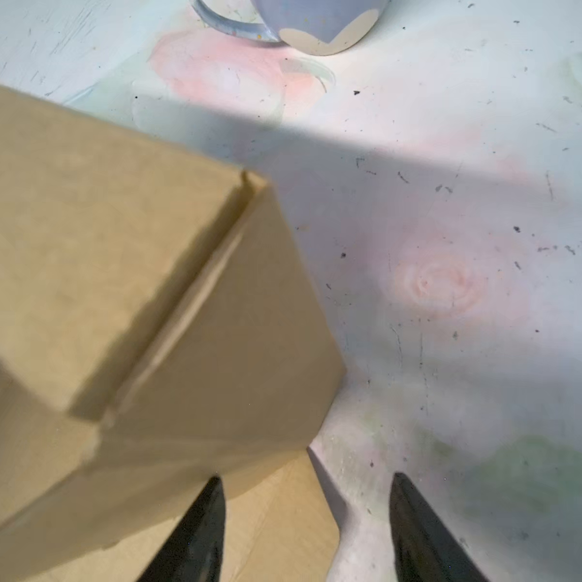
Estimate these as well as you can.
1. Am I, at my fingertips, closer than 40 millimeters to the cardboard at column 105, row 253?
Nope
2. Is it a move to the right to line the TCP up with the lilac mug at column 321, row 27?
Yep
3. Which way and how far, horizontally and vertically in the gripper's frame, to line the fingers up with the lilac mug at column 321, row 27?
Right 0.6 inches, up 5.6 inches
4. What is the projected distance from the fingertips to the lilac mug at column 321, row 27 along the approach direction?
8.1 inches
